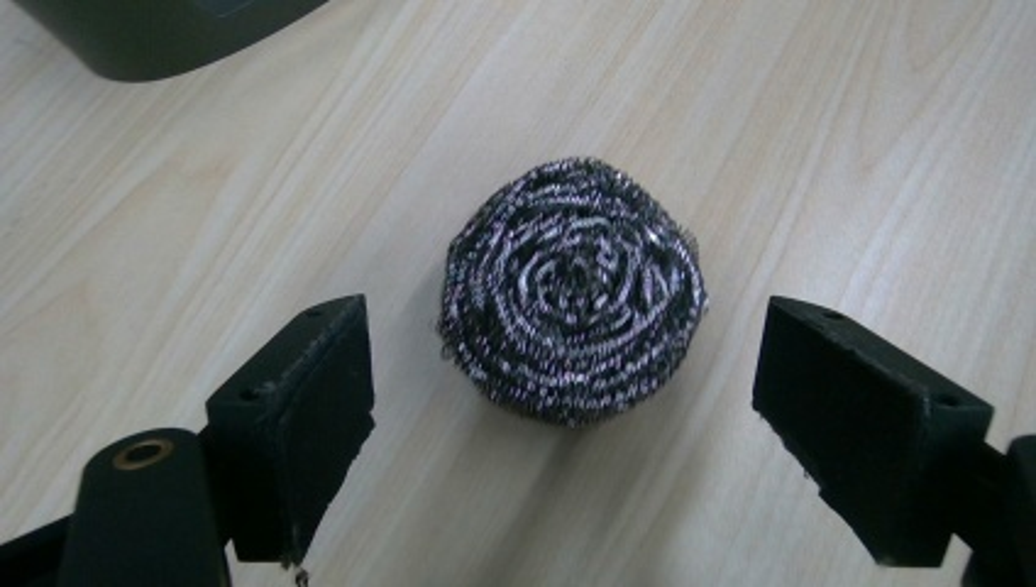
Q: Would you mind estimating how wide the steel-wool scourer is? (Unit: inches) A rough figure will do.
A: 2 inches.
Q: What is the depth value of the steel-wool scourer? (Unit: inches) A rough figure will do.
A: 4 inches.
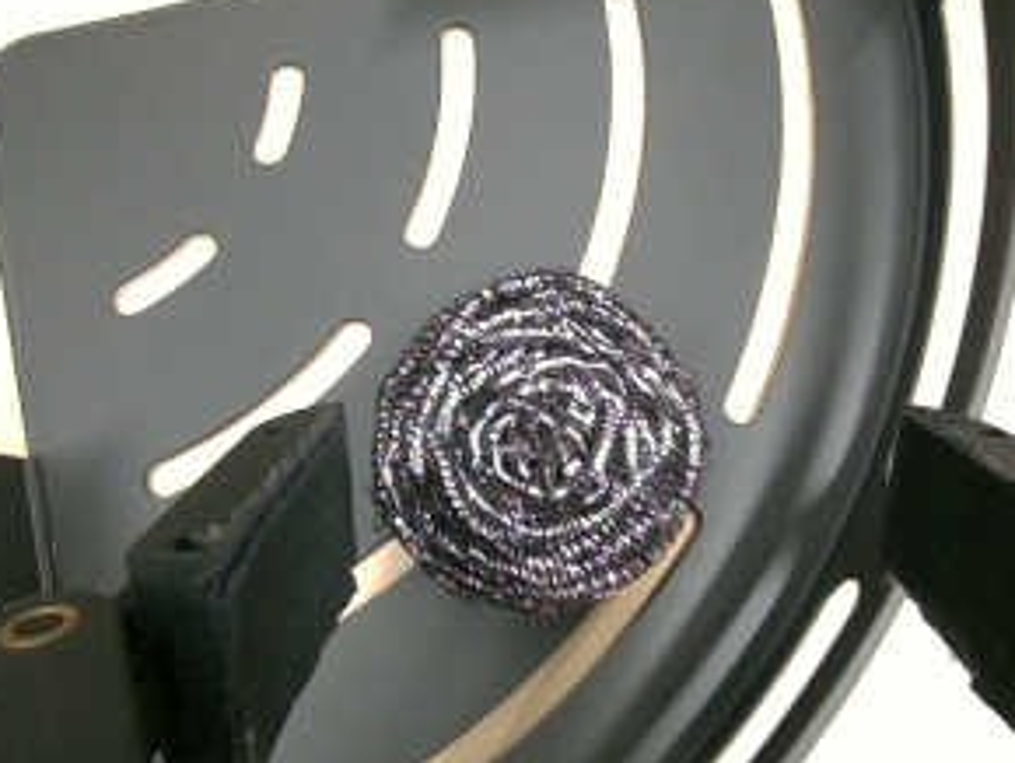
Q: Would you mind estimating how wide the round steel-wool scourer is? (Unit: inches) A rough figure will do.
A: 2 inches.
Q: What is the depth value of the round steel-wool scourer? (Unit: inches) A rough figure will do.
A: 5 inches.
